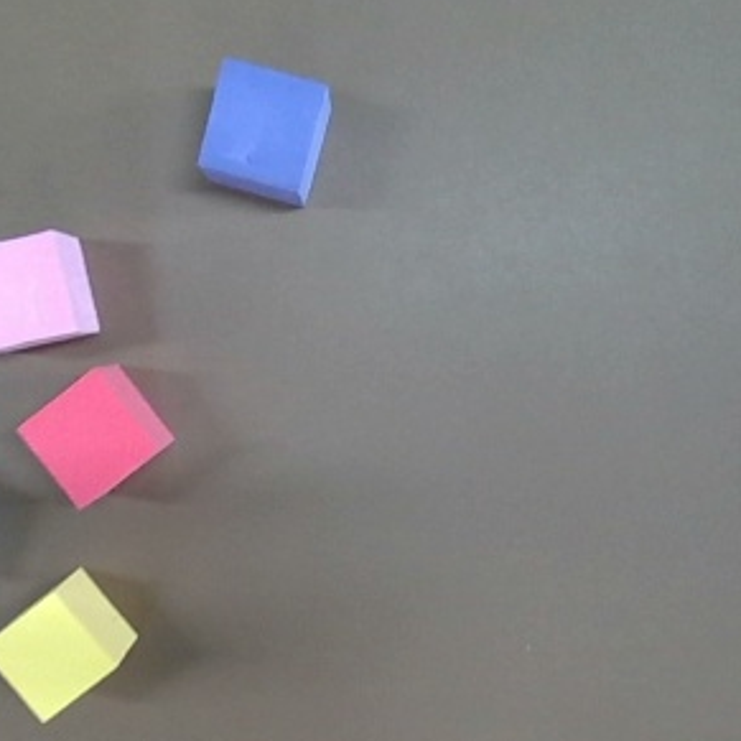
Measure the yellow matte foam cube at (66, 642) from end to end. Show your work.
Physical size: about 7.7 cm
Endpoints: (12, 686), (111, 607)
Size in pixels = sqrt((111 - 12)^2 + (686 - 607)^2) = 127 px
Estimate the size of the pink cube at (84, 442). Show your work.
Physical size: about 6.9 cm
Endpoints: (49, 470), (142, 398)
Size in pixels = sqrt((142 - 49)^2 + (470 - 398)^2) = 118 px
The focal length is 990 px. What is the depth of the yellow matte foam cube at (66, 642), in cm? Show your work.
Distance from the camera = focal length * physical size / size in pixels = 990 * 7.7 / 127 = 60.0 cm
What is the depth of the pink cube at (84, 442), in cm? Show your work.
Distance from the camera = focal length * physical size / size in pixels = 990 * 6.9 / 118 = 57.9 cm
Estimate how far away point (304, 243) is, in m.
0.607
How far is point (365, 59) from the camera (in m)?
0.587
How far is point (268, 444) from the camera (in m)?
0.631
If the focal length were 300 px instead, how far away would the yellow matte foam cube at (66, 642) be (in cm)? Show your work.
Distance from the camera = focal length * physical size / size in pixels = 300 * 7.7 / 127 = 18.2 cm
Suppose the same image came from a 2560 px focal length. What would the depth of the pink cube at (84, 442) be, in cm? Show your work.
Distance from the camera = focal length * physical size / size in pixels = 2560 * 6.9 / 118 = 149.7 cm
